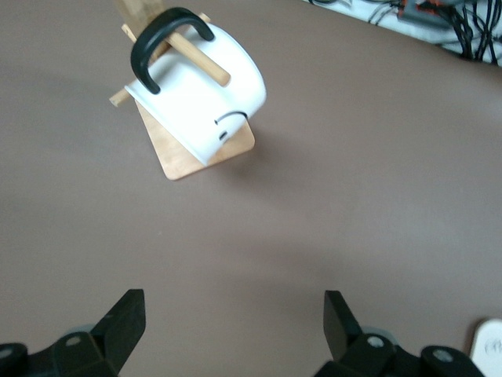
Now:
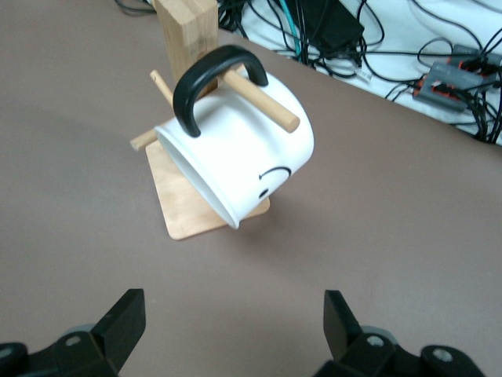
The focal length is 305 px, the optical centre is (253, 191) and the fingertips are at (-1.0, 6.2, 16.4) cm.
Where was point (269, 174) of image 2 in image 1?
[225, 119]
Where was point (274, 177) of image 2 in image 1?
[231, 121]
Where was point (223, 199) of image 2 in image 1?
[187, 146]
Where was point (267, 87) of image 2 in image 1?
[213, 41]
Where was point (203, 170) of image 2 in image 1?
[166, 122]
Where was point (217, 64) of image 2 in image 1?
[162, 28]
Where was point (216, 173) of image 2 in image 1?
[177, 123]
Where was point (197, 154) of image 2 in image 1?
[159, 109]
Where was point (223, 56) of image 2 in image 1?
[167, 20]
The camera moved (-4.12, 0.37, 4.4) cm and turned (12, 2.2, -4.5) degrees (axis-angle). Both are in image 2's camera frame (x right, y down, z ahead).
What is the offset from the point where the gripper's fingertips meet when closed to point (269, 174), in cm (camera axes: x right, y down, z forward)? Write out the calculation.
In image 1: (225, 119)
Lens distortion: small
With the camera's turn undone = (225, 119) rotated by (-12, -2.2, 4.5) degrees = (217, 182)
Parallax in x = 217 - 269 = -52 px
Pixels from centre = 217 - 253 = -36 px
Depth = (focal length * move right - pixels from centre * move ahead) / parallax = (305 * (-4.12) - (-36) * 4.4) / (-52) = (-1256.6 - (-158.4)) / (-52) = -1098.2 / (-52) = 21.1 cm
Right of the camera = (x - centre x) * depth / focal length = (269 - 253) * 21.1 / 305 = 1.1 cm
Down from the camera = (y - centre y) * depth / focal length = (174 - 191) * 21.1 / 305 = -1.2 cm
From the fingertips = (right, down, depth) - fingertips = (1.1, -1.2, 21.1) - (-1.0, 6.2, 16.4) = (2.1, -7.4, 4.7) cm
If I closed now, would that point be between the fingertips? no
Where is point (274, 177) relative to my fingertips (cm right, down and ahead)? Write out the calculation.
In image 1: (231, 121)
Lens distortion: small
With the camera's turn undone = (231, 121) rotated by (-12, -2.2, 4.5) degrees = (223, 184)
Parallax in x = 223 - 274 = -51 px
Pixels from centre = 223 - 253 = -30 px
Depth = (focal length * move right - pixels from centre * move ahead) / parallax = (305 * (-4.12) - (-30) * 4.4) / (-51) = (-1256.6 - (-132)) / (-51) = -1124.6 / (-51) = 22.1 cm
Right of the camera = (x - centre x) * depth / focal length = (274 - 253) * 22.1 / 305 = 1.5 cm
Down from the camera = (y - centre y) * depth / focal length = (177 - 191) * 22.1 / 305 = -1.0 cm
From the fingertips = (right, down, depth) - fingertips = (1.5, -1.0, 22.1) - (-1.0, 6.2, 16.4) = (2.5, -7.2, 5.7) cm
If I closed now, would that point be between the fingertips? no
